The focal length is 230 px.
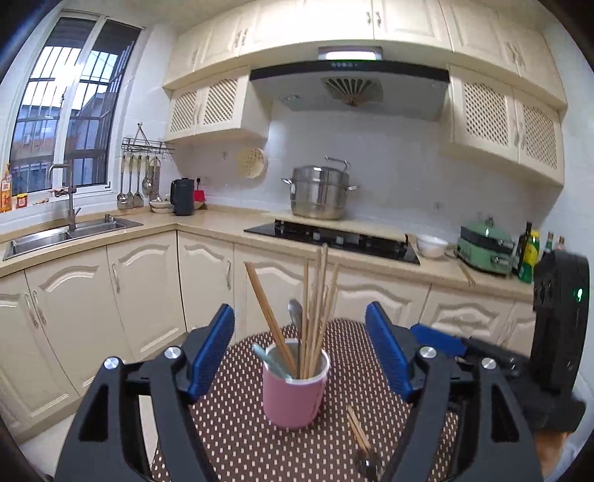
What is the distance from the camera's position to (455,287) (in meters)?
0.66

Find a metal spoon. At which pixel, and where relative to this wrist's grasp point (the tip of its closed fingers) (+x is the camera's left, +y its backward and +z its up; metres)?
(296, 312), offset (0.003, -0.171, -0.052)

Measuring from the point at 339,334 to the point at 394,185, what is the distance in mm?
1012

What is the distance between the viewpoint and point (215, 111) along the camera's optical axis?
1.18 meters

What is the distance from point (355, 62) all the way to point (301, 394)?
1052 mm

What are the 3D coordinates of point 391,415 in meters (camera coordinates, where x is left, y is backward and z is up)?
(-0.144, -0.263, -0.261)

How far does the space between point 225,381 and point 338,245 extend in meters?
0.70

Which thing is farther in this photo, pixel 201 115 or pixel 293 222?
pixel 201 115

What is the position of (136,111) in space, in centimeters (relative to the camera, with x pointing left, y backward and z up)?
(114.2, -107.9, 96.0)

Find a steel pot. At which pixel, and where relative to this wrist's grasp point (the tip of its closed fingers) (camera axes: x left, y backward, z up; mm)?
(319, 193), offset (-93, -878, 282)

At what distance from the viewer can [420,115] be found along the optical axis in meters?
1.01

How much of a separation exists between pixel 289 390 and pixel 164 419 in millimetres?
211

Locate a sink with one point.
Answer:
(70, 235)

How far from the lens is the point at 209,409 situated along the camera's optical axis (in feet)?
0.83

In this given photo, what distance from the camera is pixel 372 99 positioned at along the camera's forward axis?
1009mm

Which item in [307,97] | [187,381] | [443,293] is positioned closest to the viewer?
[187,381]

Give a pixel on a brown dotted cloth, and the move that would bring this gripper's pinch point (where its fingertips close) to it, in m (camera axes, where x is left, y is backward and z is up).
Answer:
(238,438), offset (0.080, -0.085, -0.216)

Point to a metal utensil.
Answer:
(368, 467)

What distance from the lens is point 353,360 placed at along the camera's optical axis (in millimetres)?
399

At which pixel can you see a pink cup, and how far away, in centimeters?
(295, 395), 22.1 centimeters

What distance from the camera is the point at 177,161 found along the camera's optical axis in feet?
5.19

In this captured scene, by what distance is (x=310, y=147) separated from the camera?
133.8 centimetres

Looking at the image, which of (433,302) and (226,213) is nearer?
(433,302)
